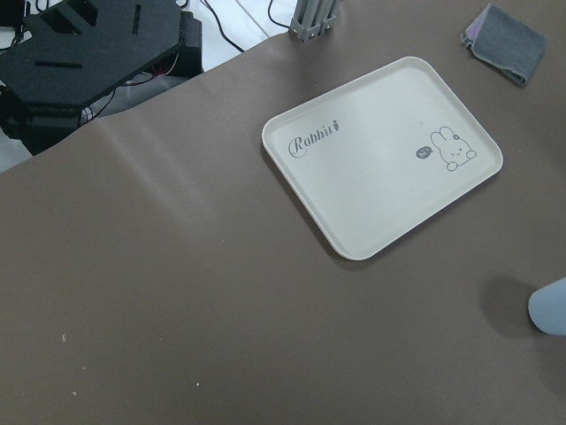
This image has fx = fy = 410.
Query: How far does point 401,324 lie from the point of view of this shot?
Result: Roughly 486 mm.
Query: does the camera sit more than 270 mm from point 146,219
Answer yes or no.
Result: Yes.
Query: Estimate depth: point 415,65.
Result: Roughly 636 mm.
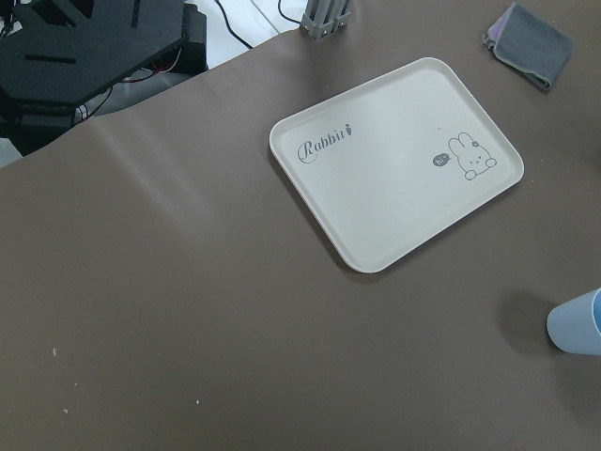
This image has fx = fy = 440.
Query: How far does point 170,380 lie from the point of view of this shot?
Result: Roughly 425 mm.
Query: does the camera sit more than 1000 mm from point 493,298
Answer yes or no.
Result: No.
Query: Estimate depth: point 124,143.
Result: Roughly 500 mm.
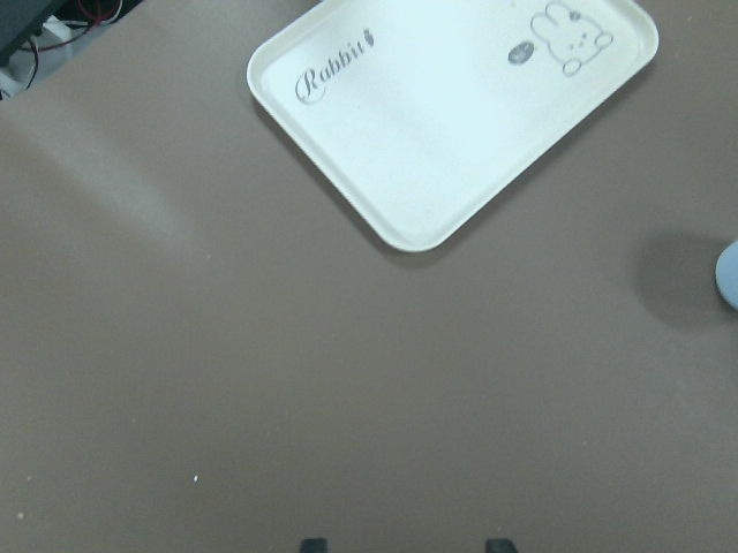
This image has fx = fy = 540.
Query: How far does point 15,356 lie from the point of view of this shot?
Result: Roughly 367 mm.
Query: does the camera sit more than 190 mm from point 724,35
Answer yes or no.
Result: Yes.
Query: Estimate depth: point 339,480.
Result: Roughly 353 mm.
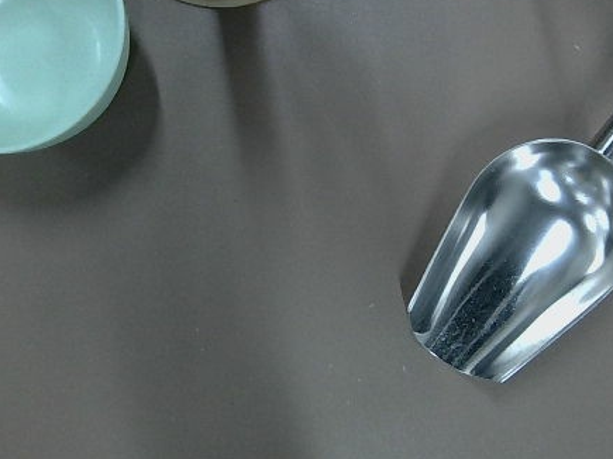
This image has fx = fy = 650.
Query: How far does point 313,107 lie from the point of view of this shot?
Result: Roughly 400 mm.
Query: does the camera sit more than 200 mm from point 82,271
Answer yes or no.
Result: Yes.
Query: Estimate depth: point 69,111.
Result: Roughly 396 mm.
